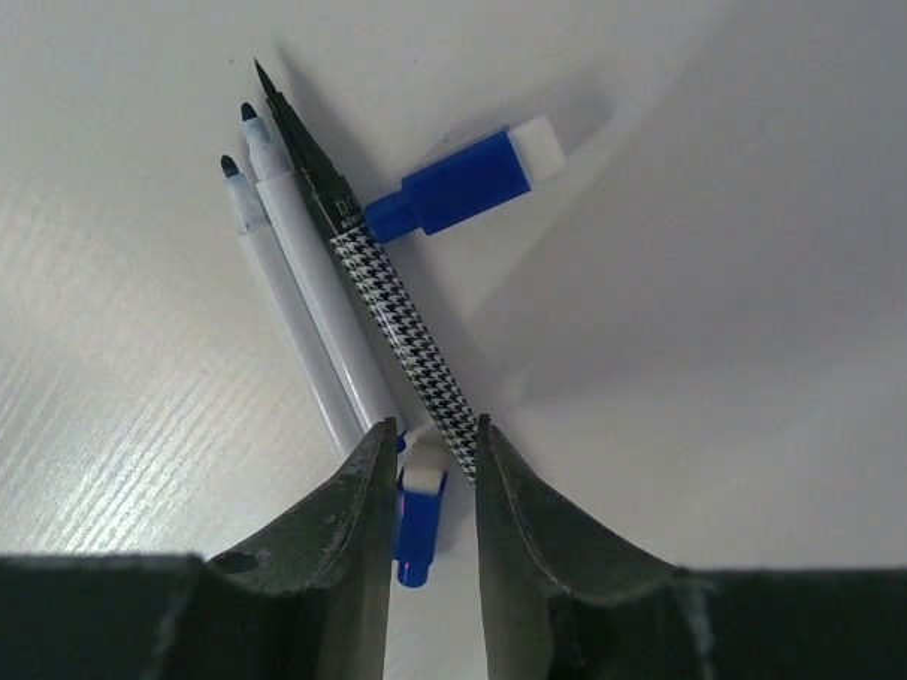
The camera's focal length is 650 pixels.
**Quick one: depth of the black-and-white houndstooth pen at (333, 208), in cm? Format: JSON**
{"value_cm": 14}

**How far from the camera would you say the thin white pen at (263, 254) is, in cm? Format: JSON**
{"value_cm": 15}

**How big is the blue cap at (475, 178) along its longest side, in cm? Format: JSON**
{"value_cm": 3}

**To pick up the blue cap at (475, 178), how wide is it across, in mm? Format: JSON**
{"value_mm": 13}

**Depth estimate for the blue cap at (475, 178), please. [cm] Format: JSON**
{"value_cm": 13}

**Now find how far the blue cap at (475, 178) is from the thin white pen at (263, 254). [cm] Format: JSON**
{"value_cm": 5}

